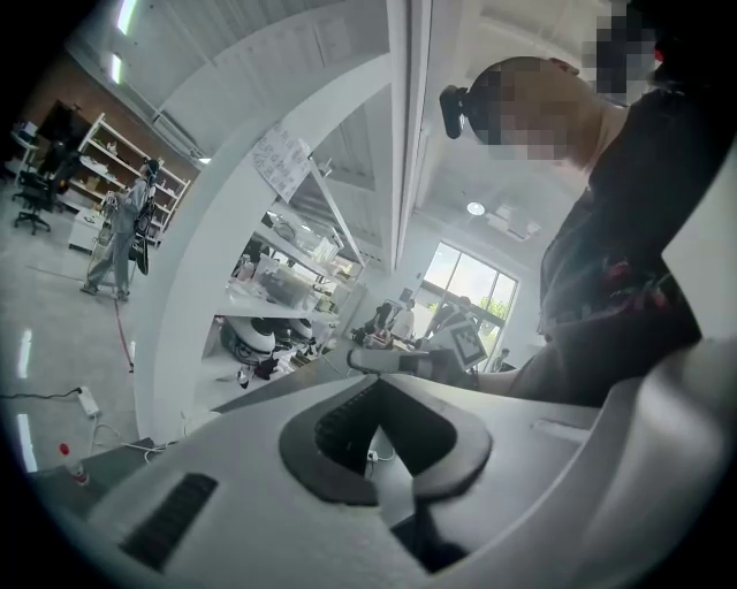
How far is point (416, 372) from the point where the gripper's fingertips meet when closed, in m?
0.117

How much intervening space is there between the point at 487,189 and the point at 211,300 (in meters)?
5.819

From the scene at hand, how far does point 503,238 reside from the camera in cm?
496.7

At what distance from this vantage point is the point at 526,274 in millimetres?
5321

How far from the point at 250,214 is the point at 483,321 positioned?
676.2 centimetres

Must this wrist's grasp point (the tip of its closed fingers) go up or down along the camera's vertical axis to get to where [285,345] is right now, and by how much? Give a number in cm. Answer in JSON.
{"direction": "down", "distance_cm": 41.3}

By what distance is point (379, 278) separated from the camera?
5.756m

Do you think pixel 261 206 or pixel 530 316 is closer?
pixel 261 206

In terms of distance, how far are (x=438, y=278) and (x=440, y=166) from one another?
11.495ft

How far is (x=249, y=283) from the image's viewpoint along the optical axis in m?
1.167

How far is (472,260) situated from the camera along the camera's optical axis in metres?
5.711

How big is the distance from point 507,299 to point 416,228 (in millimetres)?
4257

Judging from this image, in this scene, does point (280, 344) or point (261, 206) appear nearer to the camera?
point (261, 206)

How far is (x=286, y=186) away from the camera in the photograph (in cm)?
62.0

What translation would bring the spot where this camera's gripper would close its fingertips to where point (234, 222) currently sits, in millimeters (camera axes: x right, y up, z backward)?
(-490, 303, -383)

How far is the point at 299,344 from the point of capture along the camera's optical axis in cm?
170.6

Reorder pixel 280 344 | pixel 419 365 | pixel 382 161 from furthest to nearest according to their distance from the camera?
1. pixel 382 161
2. pixel 280 344
3. pixel 419 365

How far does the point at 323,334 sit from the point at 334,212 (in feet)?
4.930

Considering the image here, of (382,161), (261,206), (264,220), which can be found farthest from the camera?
(382,161)

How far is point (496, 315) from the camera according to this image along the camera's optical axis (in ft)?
17.891

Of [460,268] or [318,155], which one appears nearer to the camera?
[318,155]

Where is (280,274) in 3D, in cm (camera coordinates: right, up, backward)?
(-82.4, 17.2, -146.1)

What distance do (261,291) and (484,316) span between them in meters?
6.522

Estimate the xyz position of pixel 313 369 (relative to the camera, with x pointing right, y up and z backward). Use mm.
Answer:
(-740, -981, -2058)

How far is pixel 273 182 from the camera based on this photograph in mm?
550

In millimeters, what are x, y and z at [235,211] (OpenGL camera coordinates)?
(-466, 283, -474)

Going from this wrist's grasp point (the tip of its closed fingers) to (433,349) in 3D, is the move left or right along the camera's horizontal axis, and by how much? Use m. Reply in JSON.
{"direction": "right", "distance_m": 0.074}
